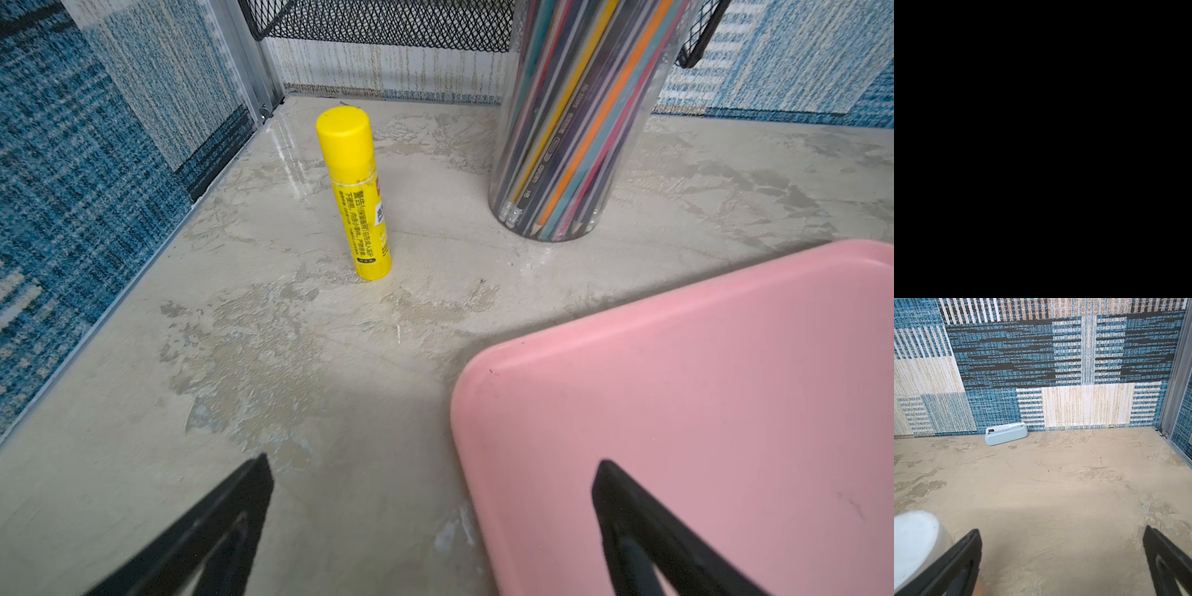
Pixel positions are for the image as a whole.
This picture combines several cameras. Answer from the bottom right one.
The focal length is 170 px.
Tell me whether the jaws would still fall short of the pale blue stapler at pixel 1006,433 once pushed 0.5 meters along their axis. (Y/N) N
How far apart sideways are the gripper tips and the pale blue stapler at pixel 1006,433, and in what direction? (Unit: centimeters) left by 15.1 centimeters
